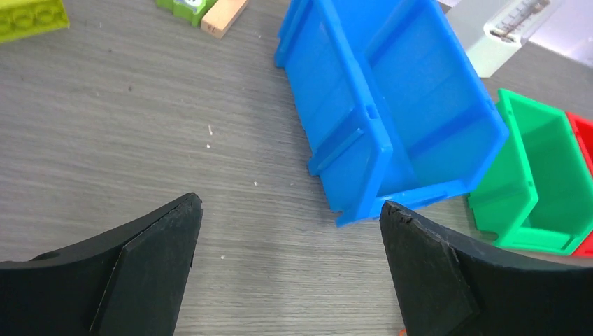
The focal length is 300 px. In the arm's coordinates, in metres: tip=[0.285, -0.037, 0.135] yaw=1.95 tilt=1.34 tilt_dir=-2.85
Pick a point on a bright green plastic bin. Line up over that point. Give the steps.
Bright green plastic bin: at (530, 201)
Going straight down, the gripper lands at: (238, 252)
Error right in the image ≈ 0.275 m
Error up in the image ≈ 0.054 m
Image right, in the arm's axes = (cos(yaw), sin(yaw)) = (cos(1.95), sin(1.95)) = (-0.370, 0.929)
Image up, in the arm's axes = (-sin(yaw), cos(yaw)) = (-0.929, -0.370)
Move = error right · image right + error up · image up = 0.275 · (-0.370, 0.929) + 0.054 · (-0.929, -0.370) = (-0.152, 0.235) m
Target = tip + move = (0.285, -0.037) + (-0.152, 0.235) = (0.133, 0.198) m
Length of the move = √((-0.152)² + 0.235²) = 0.280 m
Lined up already (within 0.02 m)? 0.280 ≥ 0.02, so no
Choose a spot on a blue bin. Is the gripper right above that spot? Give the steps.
Blue bin: at (404, 126)
Going straight down, the gripper lands at: (238, 252)
Error right in the image ≈ 0.183 m
Error up in the image ≈ 0.157 m
Image right, in the arm's axes = (cos(yaw), sin(yaw)) = (cos(1.95), sin(1.95)) = (-0.370, 0.929)
Image up, in the arm's axes = (-sin(yaw), cos(yaw)) = (-0.929, -0.370)
Move = error right · image right + error up · image up = 0.183 · (-0.370, 0.929) + 0.157 · (-0.929, -0.370) = (-0.214, 0.112) m
Target = tip + move = (0.285, -0.037) + (-0.214, 0.112) = (0.071, 0.075) m
Length of the move = √((-0.214)² + 0.112²) = 0.242 m
Lined up (within 0.02 m)? 0.242 ≥ 0.02, so no
